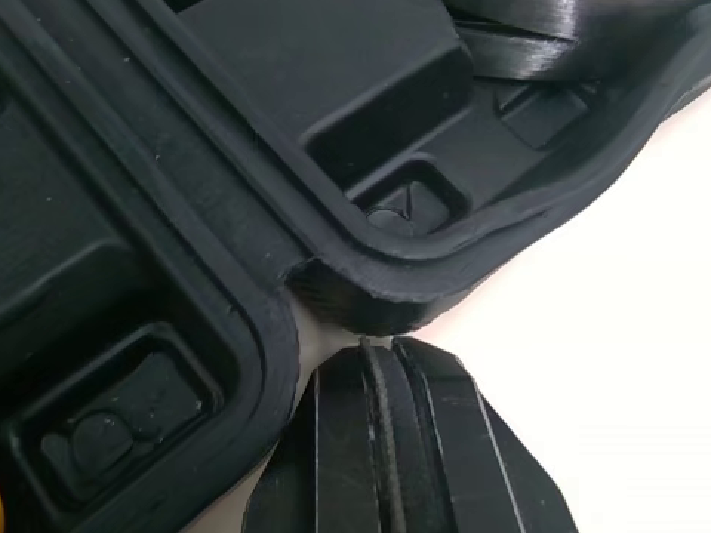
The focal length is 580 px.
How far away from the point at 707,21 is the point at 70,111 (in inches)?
4.47

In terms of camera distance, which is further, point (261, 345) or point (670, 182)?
point (670, 182)

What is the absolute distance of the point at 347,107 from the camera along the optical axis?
9.4 cm

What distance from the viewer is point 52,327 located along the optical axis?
0.271 feet

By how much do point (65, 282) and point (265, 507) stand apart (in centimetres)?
4.4

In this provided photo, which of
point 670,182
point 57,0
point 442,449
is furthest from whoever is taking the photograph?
point 670,182

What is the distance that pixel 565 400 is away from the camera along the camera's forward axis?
0.336ft

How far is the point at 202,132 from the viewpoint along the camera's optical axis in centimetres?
8.7

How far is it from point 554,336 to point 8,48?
0.341 ft

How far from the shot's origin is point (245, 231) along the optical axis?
0.265 ft

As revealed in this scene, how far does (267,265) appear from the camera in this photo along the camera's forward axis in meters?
0.079

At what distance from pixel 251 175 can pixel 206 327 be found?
23 millimetres

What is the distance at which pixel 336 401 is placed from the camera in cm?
7.3

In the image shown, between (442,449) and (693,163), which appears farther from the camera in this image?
(693,163)

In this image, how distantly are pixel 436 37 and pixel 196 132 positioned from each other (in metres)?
0.044

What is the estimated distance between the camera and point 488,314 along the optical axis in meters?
0.107

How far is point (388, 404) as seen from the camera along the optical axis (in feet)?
0.236

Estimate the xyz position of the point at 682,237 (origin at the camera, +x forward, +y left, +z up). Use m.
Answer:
(0.116, -0.065, 0.006)

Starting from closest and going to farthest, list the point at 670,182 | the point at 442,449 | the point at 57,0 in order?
the point at 442,449
the point at 57,0
the point at 670,182

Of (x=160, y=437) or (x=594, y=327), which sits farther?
(x=594, y=327)

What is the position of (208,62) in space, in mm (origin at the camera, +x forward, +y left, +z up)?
(89, 22, 31)

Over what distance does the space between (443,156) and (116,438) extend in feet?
0.238

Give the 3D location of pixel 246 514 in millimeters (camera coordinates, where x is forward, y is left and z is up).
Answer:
(61, 12, -27)
